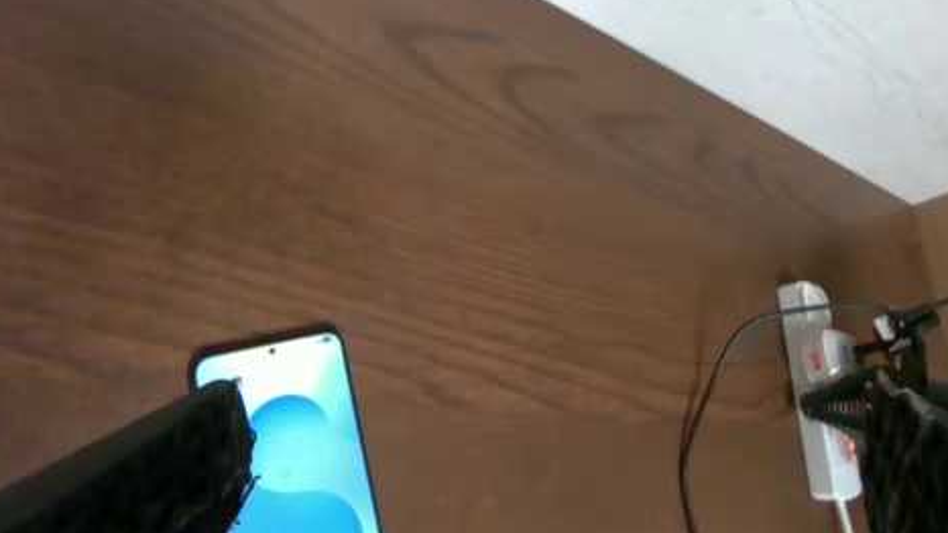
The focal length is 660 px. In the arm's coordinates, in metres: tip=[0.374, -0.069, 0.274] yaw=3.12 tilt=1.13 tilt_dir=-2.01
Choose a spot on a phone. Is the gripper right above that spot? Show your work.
Phone: at (308, 515)
Going straight down, the gripper lands at: (131, 509)
Gap right in the picture ≈ 0.073 m
Gap up in the picture ≈ 0.001 m
Picture right, in the arm's axes = (cos(yaw), sin(yaw)) = (cos(3.12), sin(3.12)) = (-1.000, 0.022)
Picture up, in the arm's axes = (-sin(yaw), cos(yaw)) = (-0.022, -1.000)
Move = gap right × picture right + gap up × picture up = 0.073 × (-1.000, 0.022) + 0.001 × (-0.022, -1.000) = (-0.073, 0.001) m
Target = tip + move = (0.374, -0.069) + (-0.073, 0.001) = (0.301, -0.068) m
Distance to move = √((-0.073)² + 0.001²) = 0.073 m
Lined up (within 0.02 m)? 0.073 ≥ 0.02, so no
